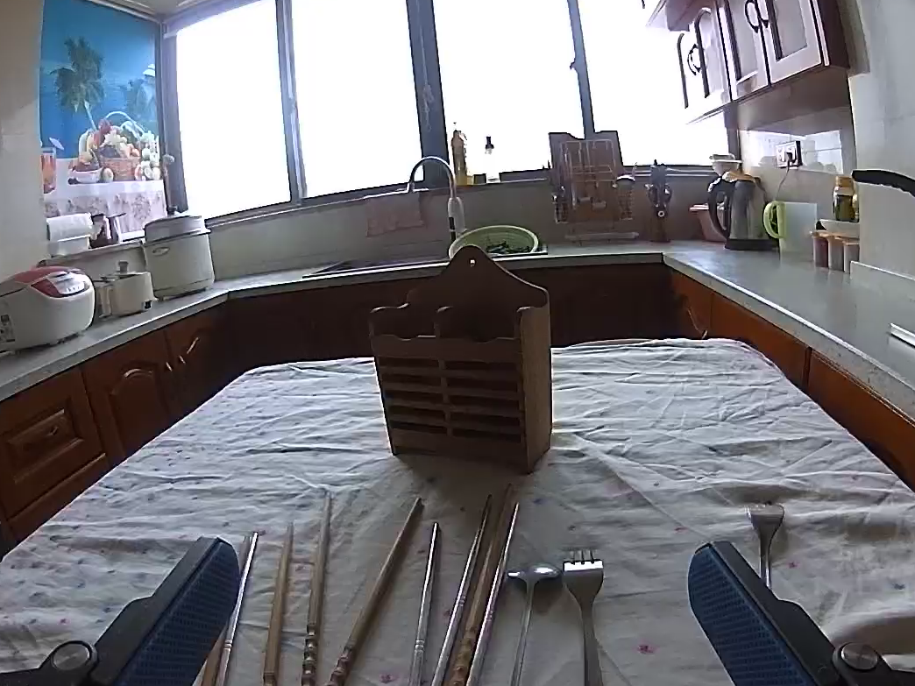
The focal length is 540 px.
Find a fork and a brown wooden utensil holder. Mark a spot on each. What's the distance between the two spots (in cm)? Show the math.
Fork: at (583, 572), depth ≈ 30.2 cm
Brown wooden utensil holder: at (461, 355), depth ≈ 45.0 cm
Gap in the image plane ≈ 15.4 cm
Depth gap = 45.0 - 30.2 = 14.8 cm
Distance = sqrt(gap in the image plane^2 + depth gap^2) = sqrt(15.4^2 + 14.8^2) = 21.4 cm
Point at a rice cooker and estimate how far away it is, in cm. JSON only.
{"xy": [179, 240], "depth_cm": 175.1}
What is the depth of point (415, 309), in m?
0.52
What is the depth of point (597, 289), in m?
1.56
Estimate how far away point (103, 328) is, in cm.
131.7
